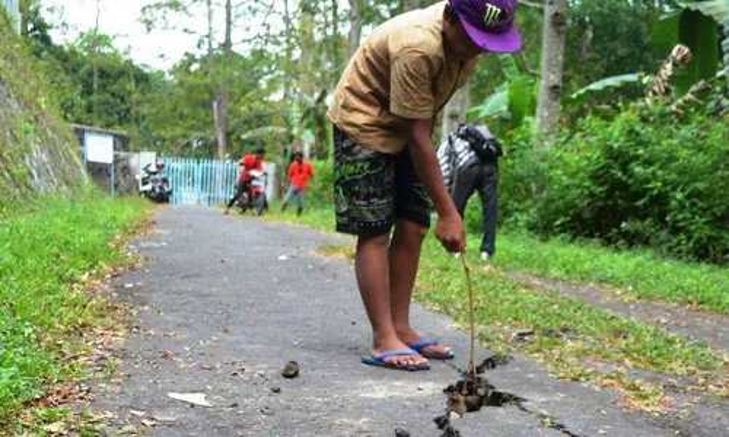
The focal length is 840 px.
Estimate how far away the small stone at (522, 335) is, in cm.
410.9
